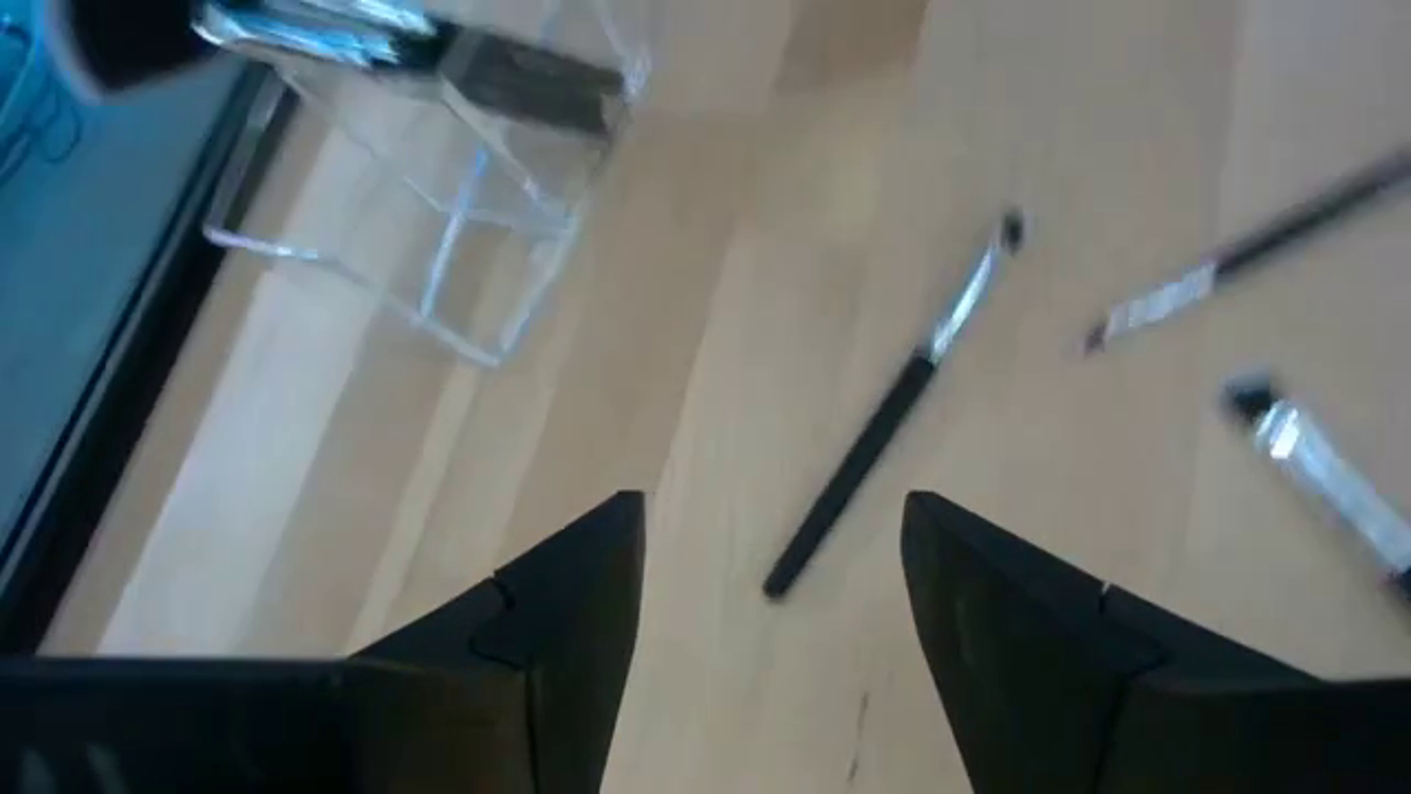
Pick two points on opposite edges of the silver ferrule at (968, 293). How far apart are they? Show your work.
True span ≈ 5.0 cm
Endpoints: (926, 355), (1020, 219)
Span in pixels = √((1020 − 926)² + (355 − 219)²) = 165 px
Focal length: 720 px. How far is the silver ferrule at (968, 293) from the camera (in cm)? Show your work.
Distance = focal length × true span / span in pixels = 720 × 5.0 / 165 = 21.8 cm
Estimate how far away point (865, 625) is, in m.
0.187
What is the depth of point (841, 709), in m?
0.182
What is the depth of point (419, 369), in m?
0.264
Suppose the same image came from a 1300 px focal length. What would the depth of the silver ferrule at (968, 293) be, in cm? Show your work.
Distance = focal length × true span / span in pixels = 1300 × 5.0 / 165 = 39.4 cm
